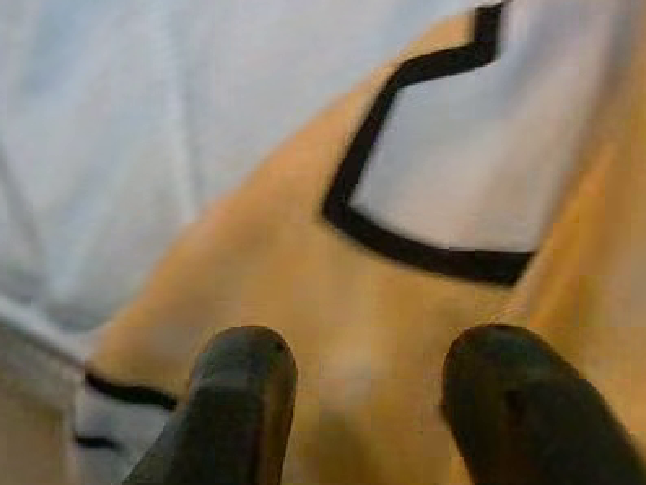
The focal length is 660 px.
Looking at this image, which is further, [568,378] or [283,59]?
[283,59]

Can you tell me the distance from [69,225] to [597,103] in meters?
0.12

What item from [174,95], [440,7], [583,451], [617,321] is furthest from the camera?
[174,95]

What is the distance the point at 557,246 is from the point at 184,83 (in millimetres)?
93

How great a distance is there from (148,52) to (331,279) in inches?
3.16

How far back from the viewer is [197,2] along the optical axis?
0.538 feet

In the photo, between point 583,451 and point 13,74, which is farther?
point 13,74

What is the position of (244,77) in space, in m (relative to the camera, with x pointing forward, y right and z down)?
(0.149, -0.017, -0.036)

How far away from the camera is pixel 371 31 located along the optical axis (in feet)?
0.45

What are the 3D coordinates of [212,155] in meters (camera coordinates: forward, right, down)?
(0.146, -0.024, -0.019)

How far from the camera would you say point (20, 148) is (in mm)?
176

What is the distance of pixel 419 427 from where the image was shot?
0.12 m

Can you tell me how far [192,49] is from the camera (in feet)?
0.52

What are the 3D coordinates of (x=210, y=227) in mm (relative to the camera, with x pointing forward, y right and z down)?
(134, -23, -3)

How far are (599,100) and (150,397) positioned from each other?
0.365 ft

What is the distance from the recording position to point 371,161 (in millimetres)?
117

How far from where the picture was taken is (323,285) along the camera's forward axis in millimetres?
125

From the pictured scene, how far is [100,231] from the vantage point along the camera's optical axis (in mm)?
160

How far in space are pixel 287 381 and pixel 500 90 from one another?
0.06 meters

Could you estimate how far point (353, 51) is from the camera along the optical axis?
0.454 ft

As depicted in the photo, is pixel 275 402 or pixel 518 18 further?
pixel 518 18

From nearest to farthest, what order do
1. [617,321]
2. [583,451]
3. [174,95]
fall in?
[583,451] < [617,321] < [174,95]

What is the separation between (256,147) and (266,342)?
0.05 meters
